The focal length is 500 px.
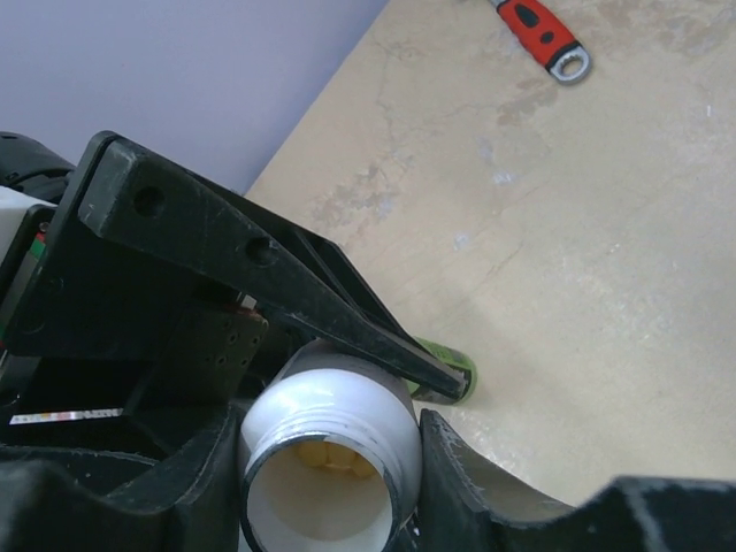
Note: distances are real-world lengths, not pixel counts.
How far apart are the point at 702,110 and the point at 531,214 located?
14.2cm

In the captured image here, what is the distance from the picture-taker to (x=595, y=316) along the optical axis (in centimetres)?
39.2

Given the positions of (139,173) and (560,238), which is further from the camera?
(560,238)

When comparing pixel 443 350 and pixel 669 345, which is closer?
pixel 669 345

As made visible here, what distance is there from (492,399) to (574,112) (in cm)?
26.1

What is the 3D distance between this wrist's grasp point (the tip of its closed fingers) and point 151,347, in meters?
0.062

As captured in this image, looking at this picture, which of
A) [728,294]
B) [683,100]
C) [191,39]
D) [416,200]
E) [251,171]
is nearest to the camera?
[728,294]

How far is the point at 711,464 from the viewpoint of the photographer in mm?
324

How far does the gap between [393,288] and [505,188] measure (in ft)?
0.480

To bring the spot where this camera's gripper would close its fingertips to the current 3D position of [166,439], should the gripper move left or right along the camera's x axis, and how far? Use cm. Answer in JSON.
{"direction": "left", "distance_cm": 5.2}

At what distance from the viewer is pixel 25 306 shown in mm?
116

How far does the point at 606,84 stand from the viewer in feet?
1.439

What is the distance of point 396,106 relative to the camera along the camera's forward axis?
590 millimetres

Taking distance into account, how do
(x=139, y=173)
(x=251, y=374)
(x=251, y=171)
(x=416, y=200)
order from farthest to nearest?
(x=251, y=171)
(x=416, y=200)
(x=251, y=374)
(x=139, y=173)

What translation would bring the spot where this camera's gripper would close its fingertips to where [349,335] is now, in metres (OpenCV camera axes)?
(0.004, -0.021, 0.000)

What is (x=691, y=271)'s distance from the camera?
0.360m

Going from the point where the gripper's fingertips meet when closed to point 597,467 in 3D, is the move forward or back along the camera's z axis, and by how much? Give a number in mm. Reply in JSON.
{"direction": "forward", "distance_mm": 216}

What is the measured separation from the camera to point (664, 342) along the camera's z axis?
1.176ft

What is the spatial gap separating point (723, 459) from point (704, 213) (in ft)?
0.547

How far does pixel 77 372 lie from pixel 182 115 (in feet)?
1.885

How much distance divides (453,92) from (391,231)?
163 mm

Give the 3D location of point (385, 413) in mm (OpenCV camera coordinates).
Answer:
(4, 32, 116)

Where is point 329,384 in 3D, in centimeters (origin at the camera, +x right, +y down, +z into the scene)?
(-0.9, 2.6, 11.9)

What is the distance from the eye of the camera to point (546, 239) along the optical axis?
43.3cm

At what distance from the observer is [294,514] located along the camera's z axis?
110 mm

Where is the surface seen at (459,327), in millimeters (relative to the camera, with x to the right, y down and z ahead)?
(82, 47, 460)
